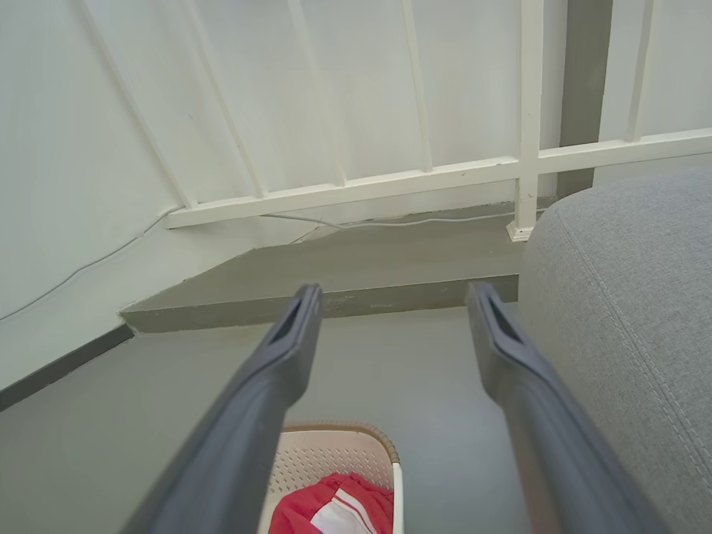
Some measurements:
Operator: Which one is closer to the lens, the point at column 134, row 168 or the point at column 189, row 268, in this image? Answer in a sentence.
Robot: Looking at the point at column 134, row 168 and the point at column 189, row 268, what sits nearer the lens is the point at column 134, row 168.
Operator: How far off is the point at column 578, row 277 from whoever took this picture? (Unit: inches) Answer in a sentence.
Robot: The point at column 578, row 277 sits 13.0 in from the camera.
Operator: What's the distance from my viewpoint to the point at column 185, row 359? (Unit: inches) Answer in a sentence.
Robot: In this image, the depth of the point at column 185, row 359 is roughly 33.3 in.
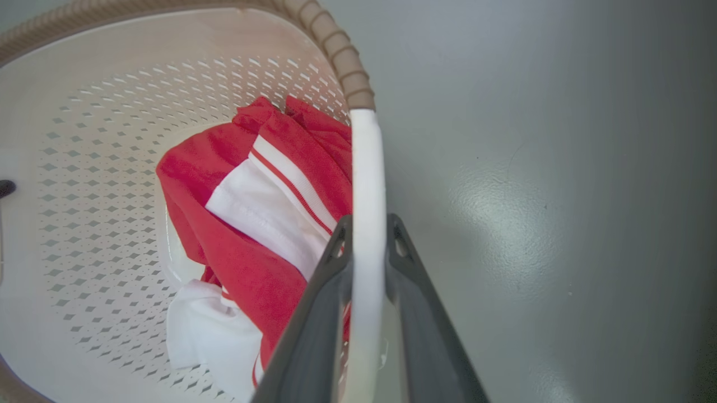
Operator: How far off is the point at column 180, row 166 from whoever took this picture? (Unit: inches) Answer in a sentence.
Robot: The point at column 180, row 166 sits 7.2 in from the camera.
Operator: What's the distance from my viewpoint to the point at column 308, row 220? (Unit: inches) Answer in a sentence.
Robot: In this image, the depth of the point at column 308, row 220 is roughly 6.6 in.
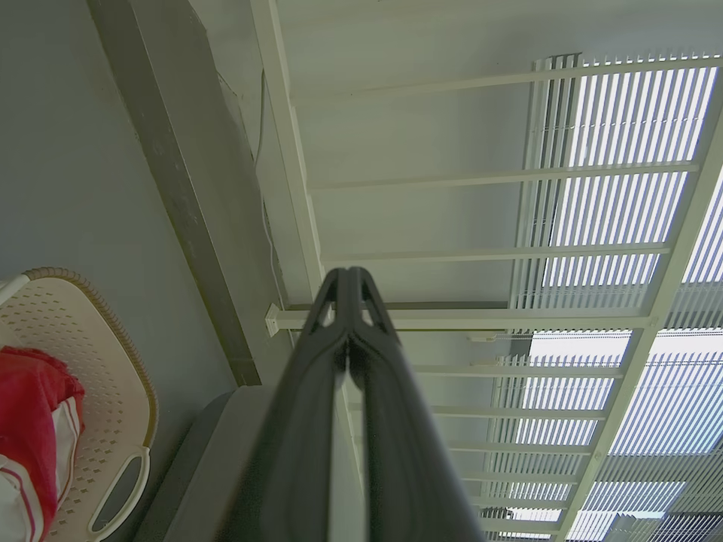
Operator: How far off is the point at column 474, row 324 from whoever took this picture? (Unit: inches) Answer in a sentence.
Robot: The point at column 474, row 324 sits 38.9 in from the camera.
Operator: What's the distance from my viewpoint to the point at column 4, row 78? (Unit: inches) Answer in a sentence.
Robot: In this image, the depth of the point at column 4, row 78 is roughly 15.3 in.
